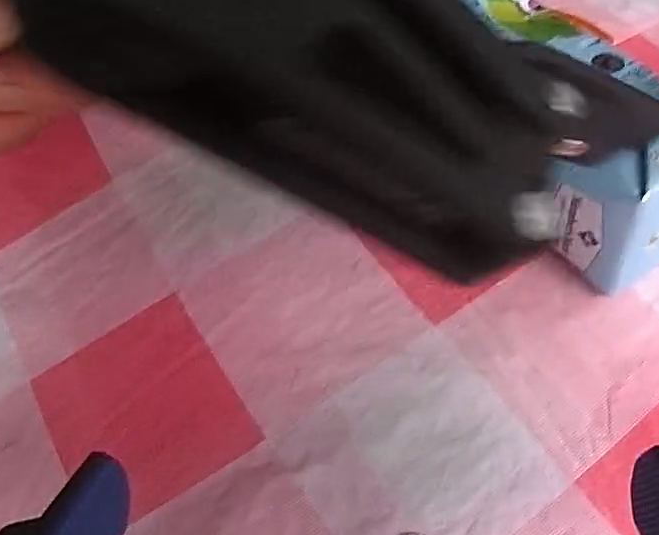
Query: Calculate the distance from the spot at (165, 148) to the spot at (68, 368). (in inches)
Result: 3.5 inches
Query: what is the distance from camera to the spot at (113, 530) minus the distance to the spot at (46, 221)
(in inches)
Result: -4.0 inches
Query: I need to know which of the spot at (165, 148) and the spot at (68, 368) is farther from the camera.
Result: The spot at (165, 148)
